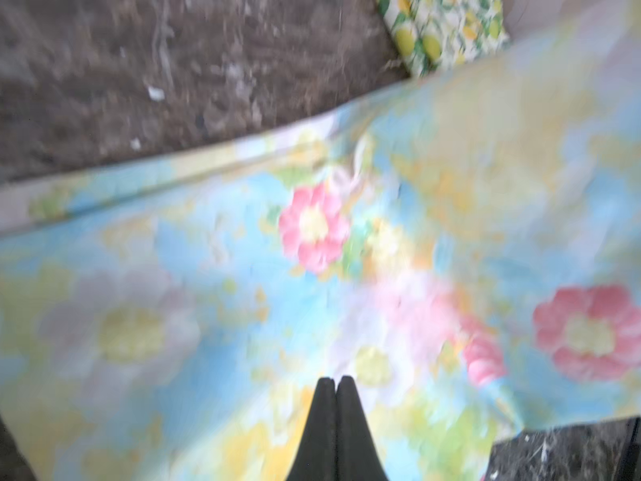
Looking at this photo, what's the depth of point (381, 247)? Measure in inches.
6.5
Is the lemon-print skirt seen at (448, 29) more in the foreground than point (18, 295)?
no
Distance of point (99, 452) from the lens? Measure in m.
0.107
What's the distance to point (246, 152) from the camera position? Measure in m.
0.166
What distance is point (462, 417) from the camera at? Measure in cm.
16.7
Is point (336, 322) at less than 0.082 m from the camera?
no
